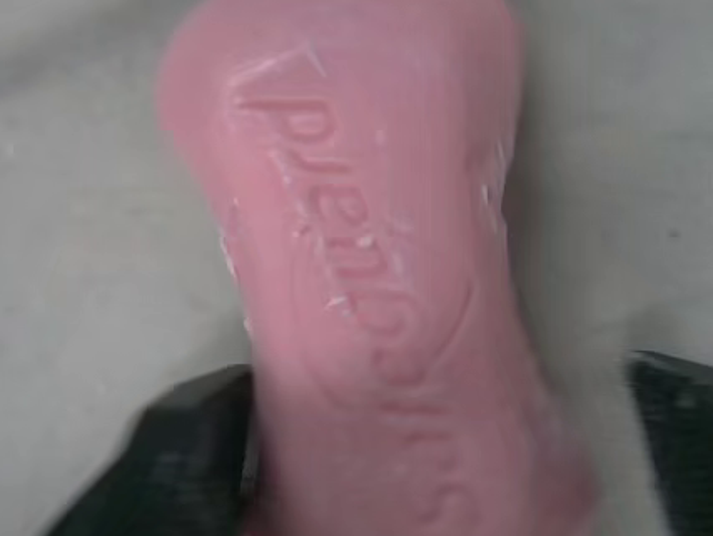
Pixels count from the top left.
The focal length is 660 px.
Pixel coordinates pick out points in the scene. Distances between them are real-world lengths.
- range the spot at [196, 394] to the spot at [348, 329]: 23 mm
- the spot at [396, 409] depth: 77 mm
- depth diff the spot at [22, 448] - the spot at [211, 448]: 32 mm
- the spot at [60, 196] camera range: 108 mm
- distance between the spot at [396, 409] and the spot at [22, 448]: 68 mm
